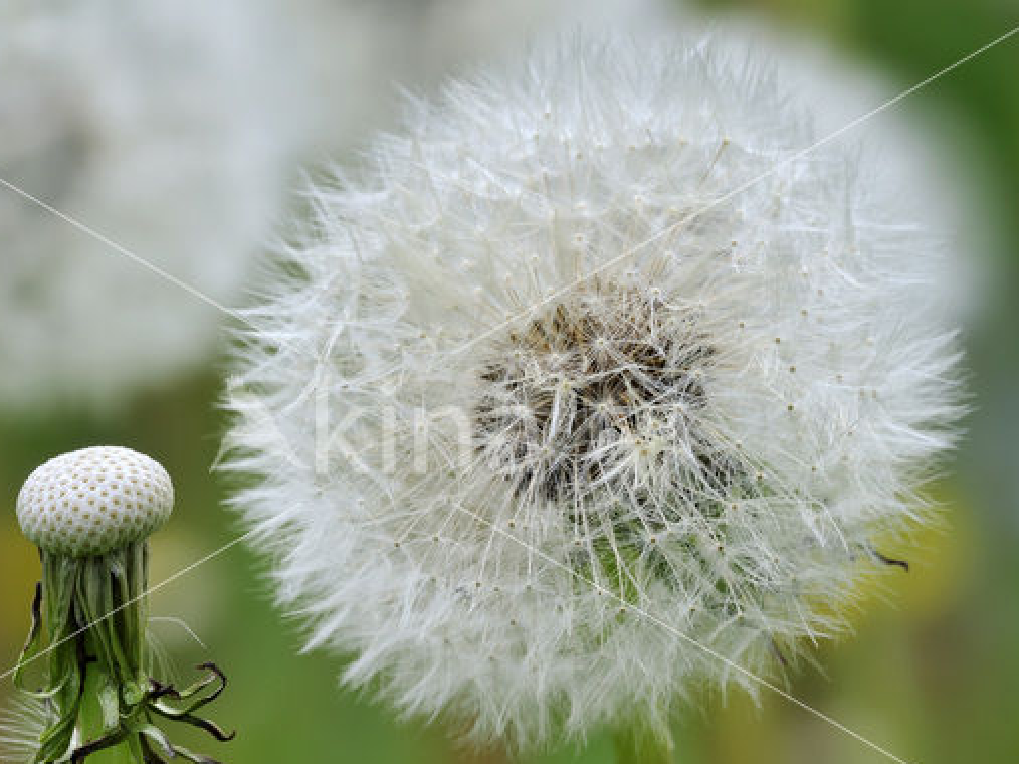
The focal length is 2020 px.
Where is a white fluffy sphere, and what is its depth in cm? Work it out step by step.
Position in the image: (595, 391)
Endpoints: (306, 620), (897, 143)
Size in pixels = √((897 - 306)² + (620 - 143)²) = 759 px
Actual size ≈ 4.6 cm
Depth = focal length × actual size / size in pixels = 2020 × 4.6 / 759 = 12.2 cm
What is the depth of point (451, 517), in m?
0.121
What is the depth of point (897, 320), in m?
0.122
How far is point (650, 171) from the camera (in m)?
0.124
